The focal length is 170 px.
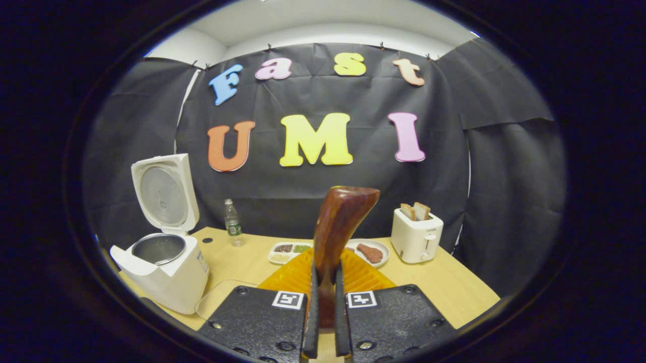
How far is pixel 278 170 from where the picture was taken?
0.76 m

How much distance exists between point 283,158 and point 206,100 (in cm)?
73.6

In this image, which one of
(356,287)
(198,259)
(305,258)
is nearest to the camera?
(356,287)

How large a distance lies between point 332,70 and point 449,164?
90.7 cm

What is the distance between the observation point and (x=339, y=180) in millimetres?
750

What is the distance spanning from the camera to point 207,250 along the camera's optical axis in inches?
18.61

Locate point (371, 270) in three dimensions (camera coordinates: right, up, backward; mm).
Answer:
(32, -67, -93)

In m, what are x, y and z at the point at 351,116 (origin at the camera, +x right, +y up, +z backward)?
(0.137, 0.395, -0.742)

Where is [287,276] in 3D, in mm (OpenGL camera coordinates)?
(-24, -68, -89)

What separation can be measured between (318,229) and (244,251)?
586 mm

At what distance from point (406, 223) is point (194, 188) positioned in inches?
41.79

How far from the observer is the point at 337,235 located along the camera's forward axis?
0.289ft

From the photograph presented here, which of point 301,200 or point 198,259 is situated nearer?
point 198,259

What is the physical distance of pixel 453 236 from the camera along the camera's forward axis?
0.75 metres

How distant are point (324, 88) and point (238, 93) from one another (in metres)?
0.51

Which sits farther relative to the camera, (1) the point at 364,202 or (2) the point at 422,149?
(2) the point at 422,149

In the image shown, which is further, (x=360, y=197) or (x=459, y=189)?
(x=459, y=189)

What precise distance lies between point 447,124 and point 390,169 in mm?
522

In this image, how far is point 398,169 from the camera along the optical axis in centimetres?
72.4

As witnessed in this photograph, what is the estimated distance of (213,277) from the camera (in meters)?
0.32

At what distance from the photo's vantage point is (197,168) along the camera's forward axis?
714 mm

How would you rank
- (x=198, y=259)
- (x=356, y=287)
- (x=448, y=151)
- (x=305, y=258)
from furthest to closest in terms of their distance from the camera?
(x=448, y=151), (x=198, y=259), (x=305, y=258), (x=356, y=287)

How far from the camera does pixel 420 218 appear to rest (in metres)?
0.48
